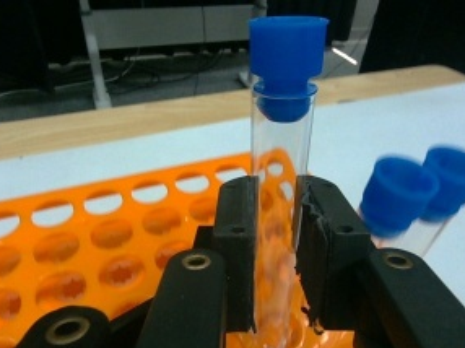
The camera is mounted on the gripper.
> If the orange rack at [4, 261] were shoved to the left across the picture, would it head toward the edge or the middle? Format: JSON
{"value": "the edge"}
> A person stands in front of the camera, facing it. Which of their hands, right or left, is farther from the blue cap at [400, 189]? Format: JSON
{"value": "right"}
